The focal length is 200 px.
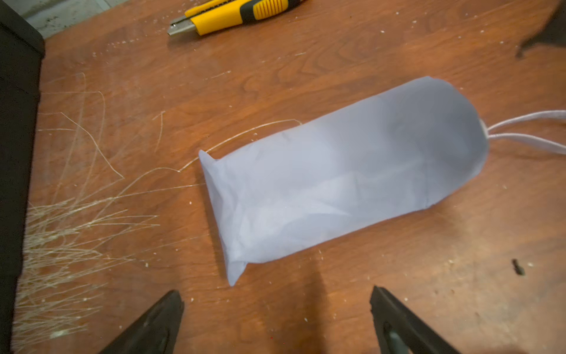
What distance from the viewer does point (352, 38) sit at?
182mm

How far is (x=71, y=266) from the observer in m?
0.17

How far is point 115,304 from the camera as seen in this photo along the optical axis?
15.6 cm

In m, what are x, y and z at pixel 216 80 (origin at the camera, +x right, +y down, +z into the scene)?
(-0.062, -0.095, 0.197)

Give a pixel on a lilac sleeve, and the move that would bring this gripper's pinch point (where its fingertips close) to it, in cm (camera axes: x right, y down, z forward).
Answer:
(352, 180), offset (4.7, -5.1, 3.2)

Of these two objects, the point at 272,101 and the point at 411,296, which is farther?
the point at 272,101

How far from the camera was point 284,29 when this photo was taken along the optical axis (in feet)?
0.65

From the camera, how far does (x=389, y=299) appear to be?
0.08 metres

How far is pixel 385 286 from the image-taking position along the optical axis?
0.418 feet

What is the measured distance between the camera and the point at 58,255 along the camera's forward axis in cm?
17.7

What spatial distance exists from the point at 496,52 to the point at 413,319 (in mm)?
201

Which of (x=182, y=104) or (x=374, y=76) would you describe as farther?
(x=182, y=104)

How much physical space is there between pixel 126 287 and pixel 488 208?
266mm

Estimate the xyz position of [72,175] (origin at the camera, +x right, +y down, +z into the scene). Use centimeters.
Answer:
(-20.6, -0.7, 19.8)

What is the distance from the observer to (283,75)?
0.606 feet

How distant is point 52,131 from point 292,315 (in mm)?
306

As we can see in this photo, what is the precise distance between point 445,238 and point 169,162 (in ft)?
0.72

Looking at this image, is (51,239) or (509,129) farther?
(51,239)
